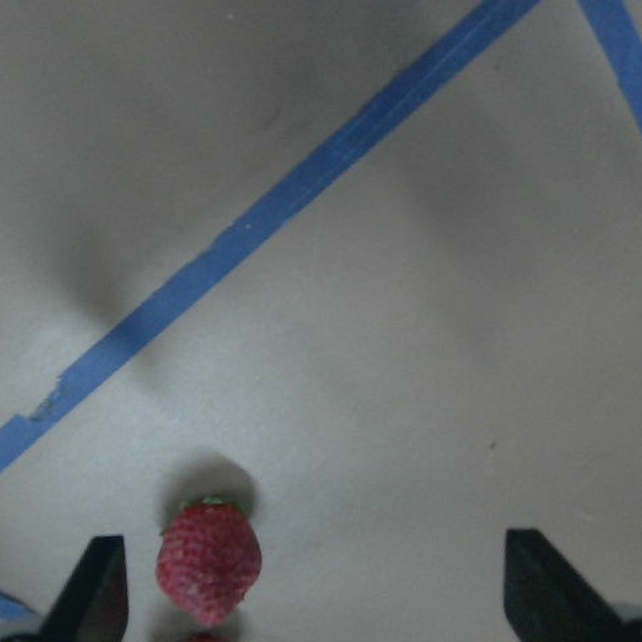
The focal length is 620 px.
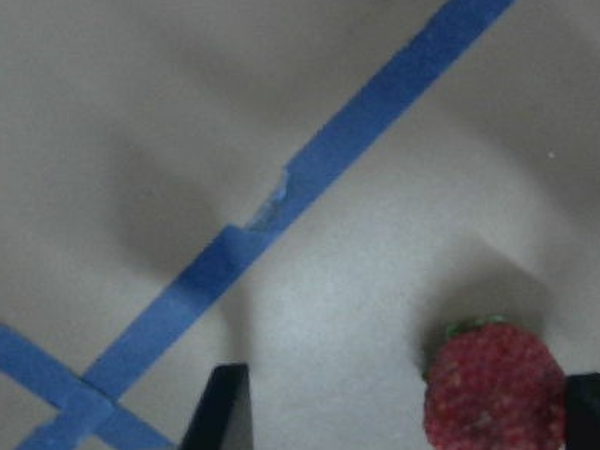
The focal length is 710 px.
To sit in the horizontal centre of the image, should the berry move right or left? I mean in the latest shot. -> left
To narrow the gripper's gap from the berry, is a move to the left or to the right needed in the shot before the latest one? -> left
